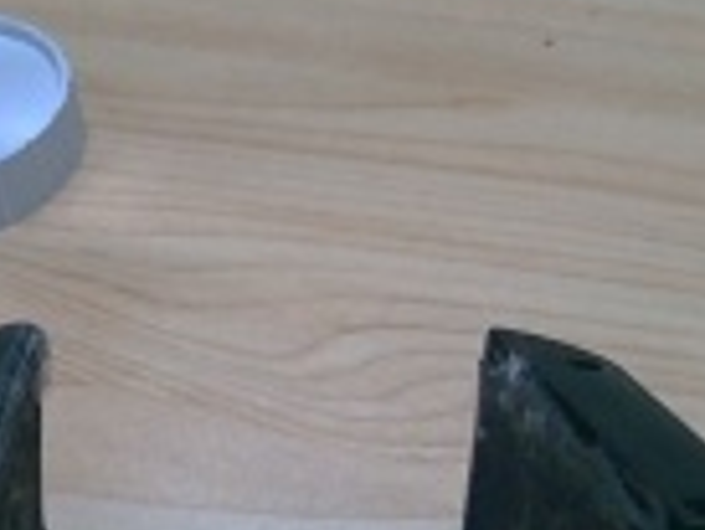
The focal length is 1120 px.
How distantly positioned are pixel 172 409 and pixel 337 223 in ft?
0.173

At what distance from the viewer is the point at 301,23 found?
0.868 feet

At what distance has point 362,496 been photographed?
172mm

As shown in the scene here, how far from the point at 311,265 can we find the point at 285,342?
20mm

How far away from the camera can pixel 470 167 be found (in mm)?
228

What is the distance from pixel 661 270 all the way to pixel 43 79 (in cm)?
12.5

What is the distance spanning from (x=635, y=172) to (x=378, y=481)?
0.290ft

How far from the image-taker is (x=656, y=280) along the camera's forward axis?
207 mm

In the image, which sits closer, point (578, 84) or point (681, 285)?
point (681, 285)

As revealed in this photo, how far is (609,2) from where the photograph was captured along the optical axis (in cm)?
26.9

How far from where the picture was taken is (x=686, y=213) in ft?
0.720

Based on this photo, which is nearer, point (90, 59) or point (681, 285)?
point (681, 285)

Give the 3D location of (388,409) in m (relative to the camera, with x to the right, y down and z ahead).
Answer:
(0.005, 0.024, 0.185)

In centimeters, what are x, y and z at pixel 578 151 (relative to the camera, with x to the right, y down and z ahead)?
(4.3, -2.1, 23.2)

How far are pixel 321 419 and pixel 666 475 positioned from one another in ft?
0.342

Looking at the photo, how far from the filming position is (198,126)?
237 millimetres

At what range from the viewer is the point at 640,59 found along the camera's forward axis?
25.4cm

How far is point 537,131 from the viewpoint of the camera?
0.775ft

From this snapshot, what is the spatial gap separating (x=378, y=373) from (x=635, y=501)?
110mm

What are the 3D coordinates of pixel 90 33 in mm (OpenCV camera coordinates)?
(-62, -54, 262)
